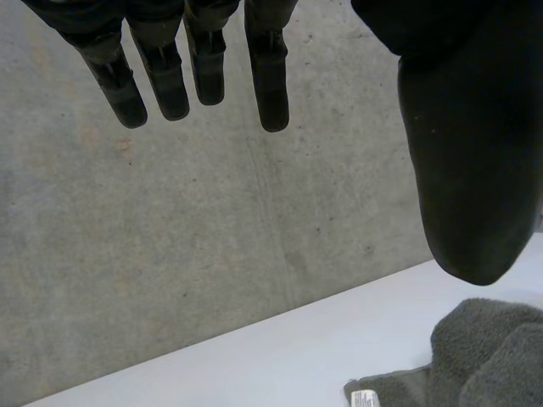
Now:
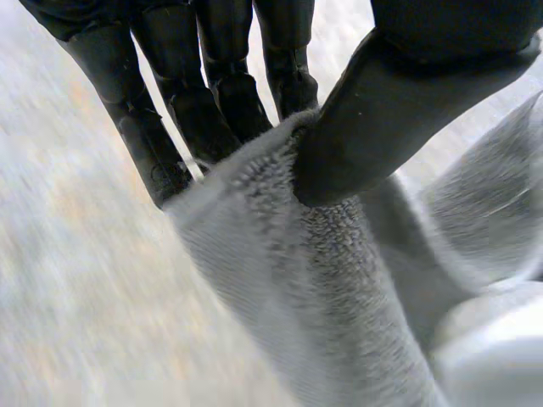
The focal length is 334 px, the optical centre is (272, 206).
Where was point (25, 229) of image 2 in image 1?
out of view
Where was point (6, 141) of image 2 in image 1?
out of view
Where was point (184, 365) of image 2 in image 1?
[129, 290]
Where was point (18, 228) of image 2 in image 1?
out of view
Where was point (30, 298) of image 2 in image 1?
[6, 231]
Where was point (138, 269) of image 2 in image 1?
[94, 215]
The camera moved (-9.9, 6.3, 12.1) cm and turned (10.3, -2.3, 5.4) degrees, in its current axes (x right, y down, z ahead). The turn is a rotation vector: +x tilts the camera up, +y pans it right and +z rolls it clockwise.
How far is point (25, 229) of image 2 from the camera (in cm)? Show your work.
In image 1: out of view, so can't triangulate
Depth: about 45.9 cm
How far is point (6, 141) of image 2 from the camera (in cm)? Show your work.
In image 1: out of view, so can't triangulate
Depth: about 47.6 cm
